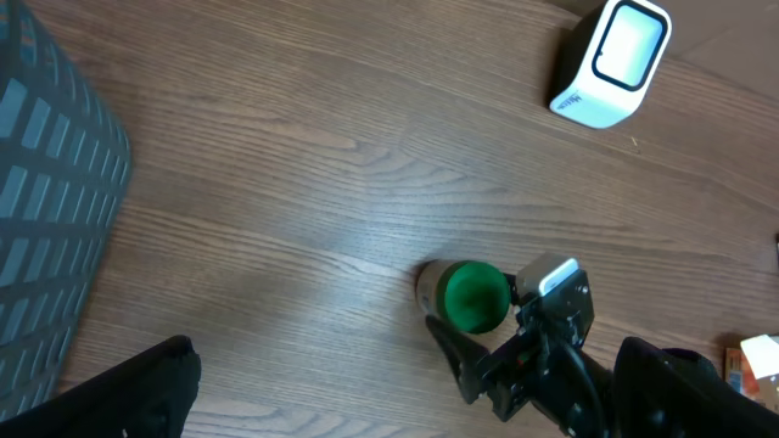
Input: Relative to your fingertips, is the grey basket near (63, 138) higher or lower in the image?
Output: higher
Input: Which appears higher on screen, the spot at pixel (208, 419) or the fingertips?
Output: the fingertips
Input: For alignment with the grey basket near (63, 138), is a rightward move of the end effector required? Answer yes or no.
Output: no
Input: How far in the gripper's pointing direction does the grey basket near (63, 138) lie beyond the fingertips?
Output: around 15.2 centimeters
